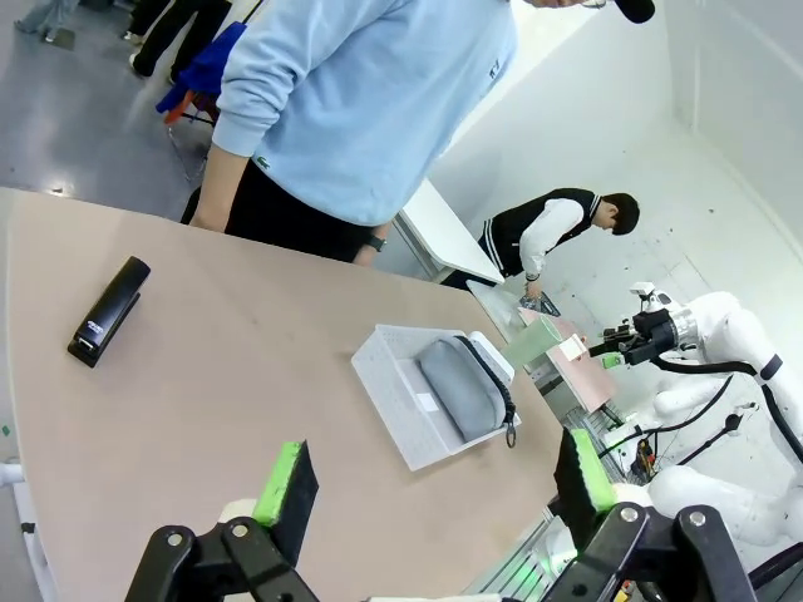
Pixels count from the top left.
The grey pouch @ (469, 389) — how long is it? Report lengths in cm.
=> 18.7
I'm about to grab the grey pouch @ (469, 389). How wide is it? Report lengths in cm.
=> 10.1
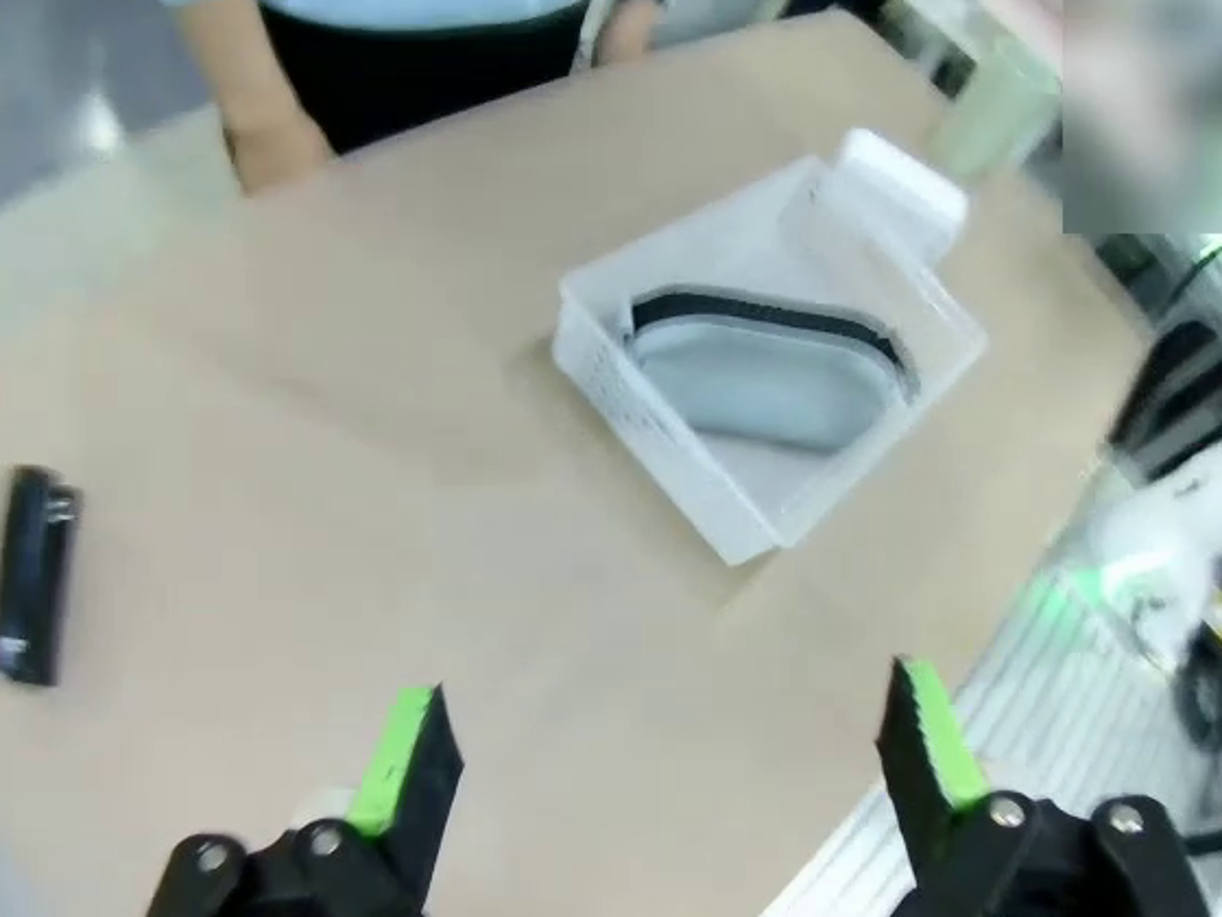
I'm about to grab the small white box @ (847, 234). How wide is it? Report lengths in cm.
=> 21.4
